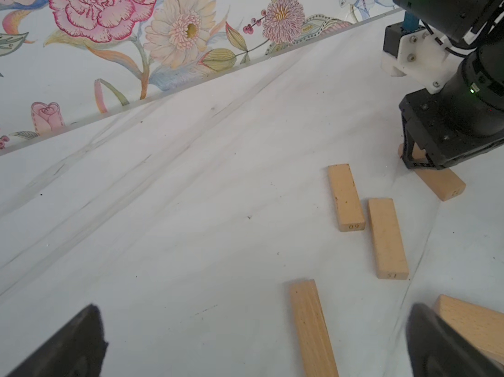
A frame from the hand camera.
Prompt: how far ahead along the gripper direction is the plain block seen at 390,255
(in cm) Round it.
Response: 15

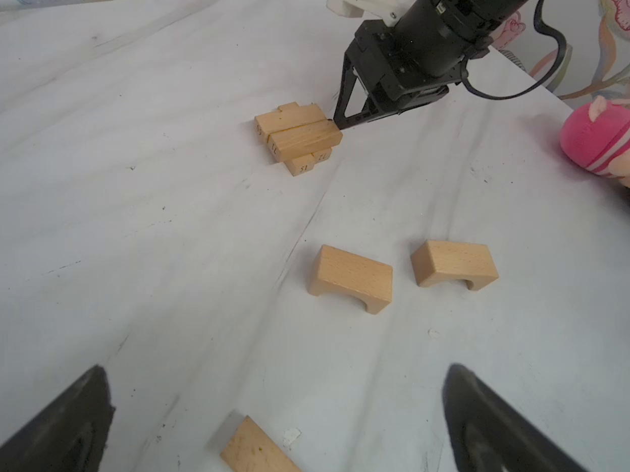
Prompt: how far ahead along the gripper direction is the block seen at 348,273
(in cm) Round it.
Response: 15

